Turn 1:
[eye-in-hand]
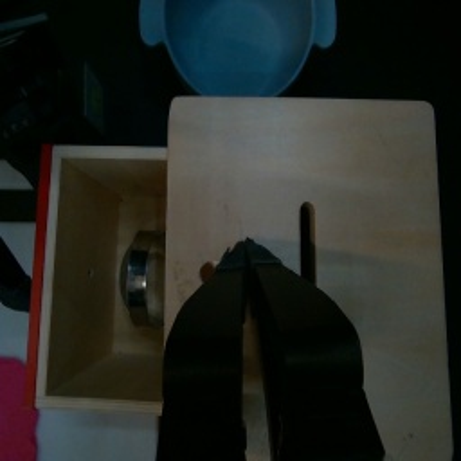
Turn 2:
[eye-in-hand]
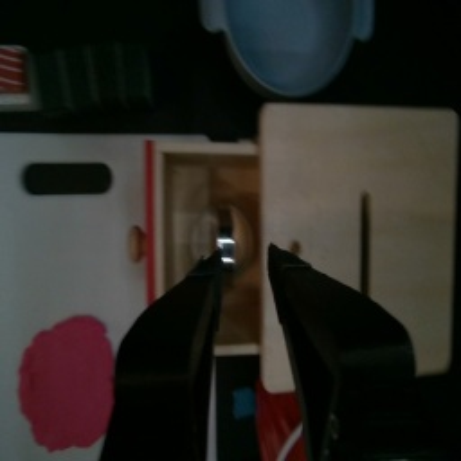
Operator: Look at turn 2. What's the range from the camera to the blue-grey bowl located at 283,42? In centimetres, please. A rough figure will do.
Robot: 31 cm
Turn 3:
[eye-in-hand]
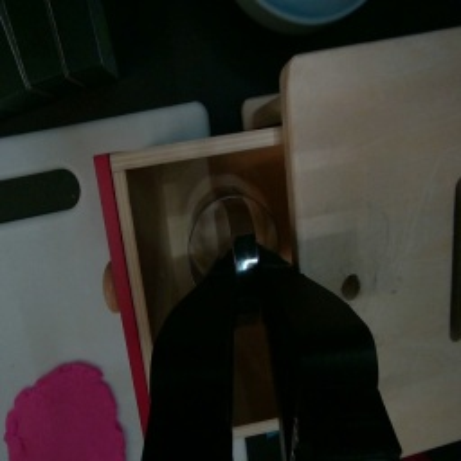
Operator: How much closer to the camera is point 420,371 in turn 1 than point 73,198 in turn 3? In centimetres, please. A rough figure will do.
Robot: 8 cm
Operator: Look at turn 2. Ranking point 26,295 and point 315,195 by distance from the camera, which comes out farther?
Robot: point 26,295
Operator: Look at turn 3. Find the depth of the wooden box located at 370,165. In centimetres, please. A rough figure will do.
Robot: 12 cm
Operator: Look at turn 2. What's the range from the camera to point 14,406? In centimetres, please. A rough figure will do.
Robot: 27 cm
